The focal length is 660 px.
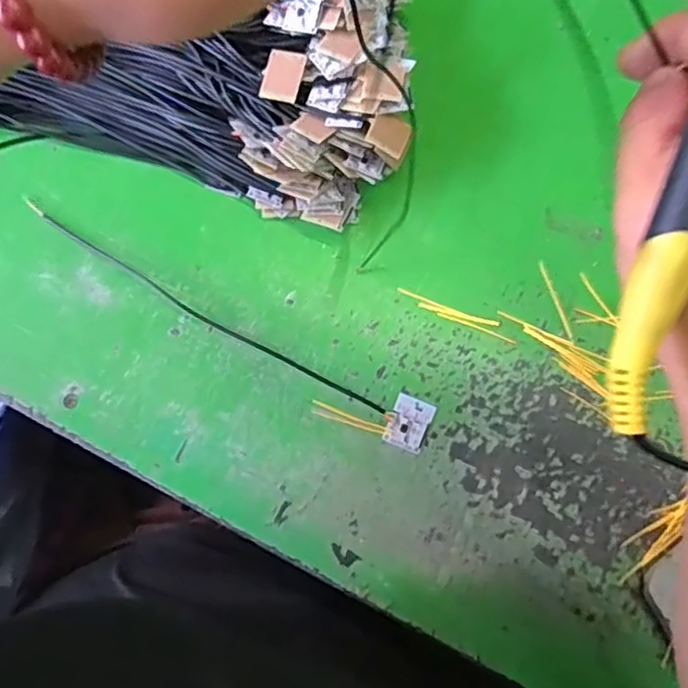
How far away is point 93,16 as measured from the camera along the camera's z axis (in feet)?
0.531

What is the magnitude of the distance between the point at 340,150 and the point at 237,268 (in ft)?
0.341

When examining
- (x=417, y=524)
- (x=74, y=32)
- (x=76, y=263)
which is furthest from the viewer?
(x=76, y=263)

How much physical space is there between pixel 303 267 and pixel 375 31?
16.2cm

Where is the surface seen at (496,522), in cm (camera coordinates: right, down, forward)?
(9.3, 10.9, 40.5)

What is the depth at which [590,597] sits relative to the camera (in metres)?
0.393

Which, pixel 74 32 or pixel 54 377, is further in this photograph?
pixel 54 377

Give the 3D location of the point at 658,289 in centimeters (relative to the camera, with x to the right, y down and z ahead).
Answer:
(8.9, -1.5, 18.7)

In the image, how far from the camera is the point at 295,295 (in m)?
0.439

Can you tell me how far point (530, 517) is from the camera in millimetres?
407

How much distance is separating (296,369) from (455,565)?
0.507ft

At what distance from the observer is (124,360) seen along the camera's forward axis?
433 mm

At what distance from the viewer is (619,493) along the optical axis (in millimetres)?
407

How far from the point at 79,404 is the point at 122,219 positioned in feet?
0.427

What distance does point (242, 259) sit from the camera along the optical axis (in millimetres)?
447

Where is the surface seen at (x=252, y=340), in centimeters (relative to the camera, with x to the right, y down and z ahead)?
(-6.0, -0.2, 43.4)

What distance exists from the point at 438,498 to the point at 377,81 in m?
0.266

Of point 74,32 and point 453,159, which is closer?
point 74,32

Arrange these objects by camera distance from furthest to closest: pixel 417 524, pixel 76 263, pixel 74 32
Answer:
pixel 76 263 > pixel 417 524 > pixel 74 32

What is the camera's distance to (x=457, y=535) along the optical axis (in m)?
0.401

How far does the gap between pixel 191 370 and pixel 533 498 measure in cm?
23.0

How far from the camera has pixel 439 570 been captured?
39.6cm

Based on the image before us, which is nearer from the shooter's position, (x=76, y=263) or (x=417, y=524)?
(x=417, y=524)
